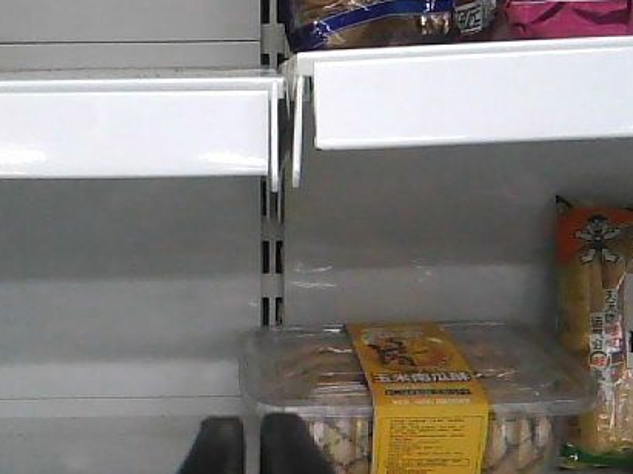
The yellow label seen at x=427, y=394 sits 394 mm from the gripper's fingertips.
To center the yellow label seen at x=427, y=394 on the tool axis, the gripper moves 118 mm to the right and 176 mm down.
